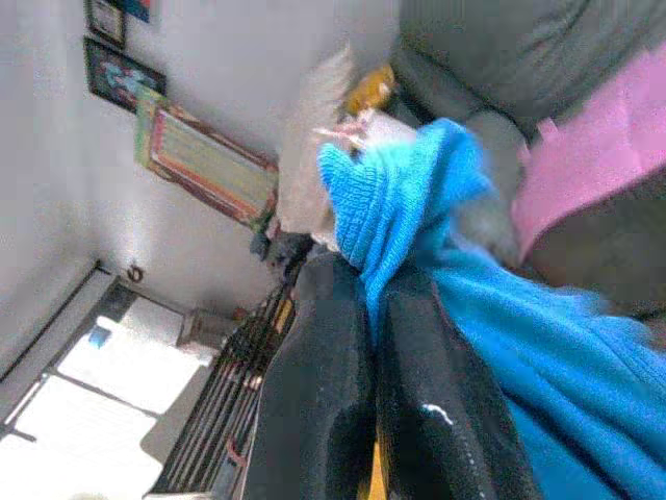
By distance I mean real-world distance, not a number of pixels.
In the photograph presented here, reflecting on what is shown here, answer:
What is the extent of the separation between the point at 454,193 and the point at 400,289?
0.090 feet

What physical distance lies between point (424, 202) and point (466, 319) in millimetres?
37

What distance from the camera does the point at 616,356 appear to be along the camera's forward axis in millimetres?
102

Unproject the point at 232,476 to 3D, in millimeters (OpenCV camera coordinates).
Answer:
(-172, 379, 699)

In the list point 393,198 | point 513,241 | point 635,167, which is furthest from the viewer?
point 513,241

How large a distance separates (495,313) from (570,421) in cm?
3.0

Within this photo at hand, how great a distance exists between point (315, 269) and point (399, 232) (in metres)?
0.018

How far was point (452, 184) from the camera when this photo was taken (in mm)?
90

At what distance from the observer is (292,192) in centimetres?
122.6

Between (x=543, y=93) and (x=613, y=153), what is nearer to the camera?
(x=613, y=153)

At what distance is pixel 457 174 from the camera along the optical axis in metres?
0.090

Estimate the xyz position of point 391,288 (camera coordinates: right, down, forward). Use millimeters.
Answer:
(10, 7, 78)

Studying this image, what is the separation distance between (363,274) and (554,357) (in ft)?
0.185

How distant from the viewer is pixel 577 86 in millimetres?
1040

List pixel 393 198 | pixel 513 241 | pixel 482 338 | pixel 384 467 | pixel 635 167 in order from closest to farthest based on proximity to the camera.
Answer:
pixel 384 467, pixel 393 198, pixel 482 338, pixel 635 167, pixel 513 241

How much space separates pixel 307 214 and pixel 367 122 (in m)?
0.333

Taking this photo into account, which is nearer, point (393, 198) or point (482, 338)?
point (393, 198)

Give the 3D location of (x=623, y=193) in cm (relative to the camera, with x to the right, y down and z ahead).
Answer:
(49.5, -9.7, 71.6)

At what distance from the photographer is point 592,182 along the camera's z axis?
0.766 m

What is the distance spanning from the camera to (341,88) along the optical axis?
4.620 ft

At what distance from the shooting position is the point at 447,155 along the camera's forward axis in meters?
0.090

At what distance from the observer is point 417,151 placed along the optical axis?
0.091 metres

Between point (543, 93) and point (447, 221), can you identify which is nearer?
point (447, 221)
